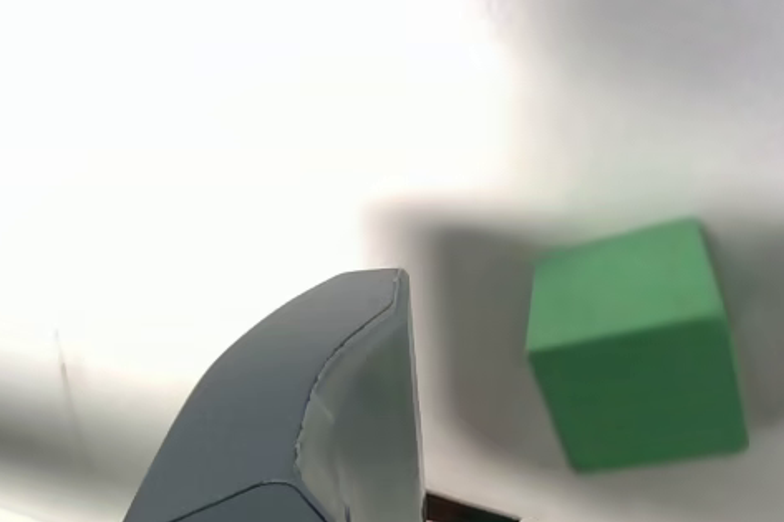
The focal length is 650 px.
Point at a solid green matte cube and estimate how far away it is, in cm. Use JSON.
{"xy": [629, 330], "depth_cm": 13.0}
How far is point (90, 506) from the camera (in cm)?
29.6
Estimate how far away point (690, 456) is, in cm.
14.6
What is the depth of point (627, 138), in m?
0.146
